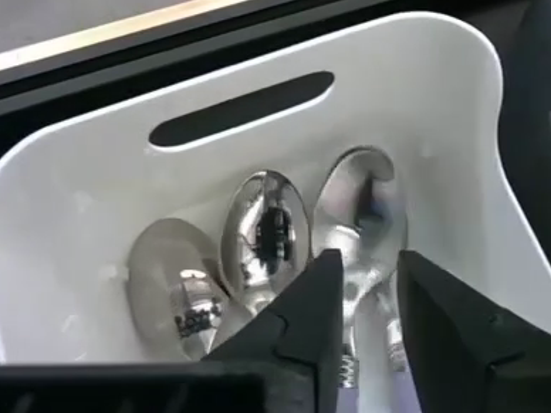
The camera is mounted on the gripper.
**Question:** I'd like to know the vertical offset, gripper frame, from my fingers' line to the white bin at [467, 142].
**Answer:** up: 0.022 meters

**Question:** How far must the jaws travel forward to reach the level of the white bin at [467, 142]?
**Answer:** 0.037 meters

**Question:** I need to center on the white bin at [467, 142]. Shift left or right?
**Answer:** right

